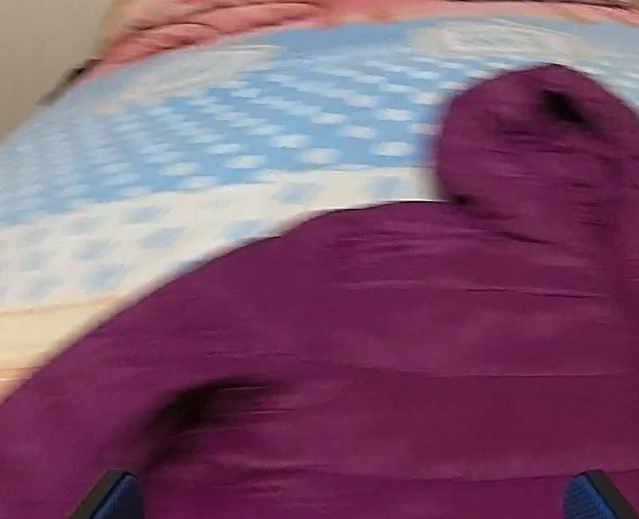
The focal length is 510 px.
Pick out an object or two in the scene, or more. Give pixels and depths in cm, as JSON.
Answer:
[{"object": "bed", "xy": [185, 158], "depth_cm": 56.1}, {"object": "purple hooded puffer jacket", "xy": [470, 417], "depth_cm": 21.2}]

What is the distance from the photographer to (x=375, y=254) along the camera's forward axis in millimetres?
320

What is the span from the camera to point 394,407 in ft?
0.738

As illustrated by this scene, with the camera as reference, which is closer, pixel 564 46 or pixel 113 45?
pixel 564 46

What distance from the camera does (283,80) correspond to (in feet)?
2.463

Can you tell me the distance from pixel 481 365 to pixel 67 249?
0.392 metres

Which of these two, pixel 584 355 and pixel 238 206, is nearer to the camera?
pixel 584 355

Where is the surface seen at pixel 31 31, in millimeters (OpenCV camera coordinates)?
(-1236, -1017, 1766)

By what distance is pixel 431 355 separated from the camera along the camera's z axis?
24.5 cm

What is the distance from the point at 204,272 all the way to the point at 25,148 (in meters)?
0.713

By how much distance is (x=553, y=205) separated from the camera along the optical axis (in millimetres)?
331

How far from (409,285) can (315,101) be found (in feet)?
1.355

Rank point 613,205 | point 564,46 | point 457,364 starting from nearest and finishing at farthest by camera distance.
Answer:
1. point 457,364
2. point 613,205
3. point 564,46

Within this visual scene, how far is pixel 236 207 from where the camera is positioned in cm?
43.7

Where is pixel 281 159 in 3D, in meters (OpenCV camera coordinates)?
(-0.039, -0.101, 0.504)

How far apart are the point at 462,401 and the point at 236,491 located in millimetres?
111

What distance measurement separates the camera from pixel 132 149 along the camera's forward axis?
63.0cm

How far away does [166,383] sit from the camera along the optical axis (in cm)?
23.5
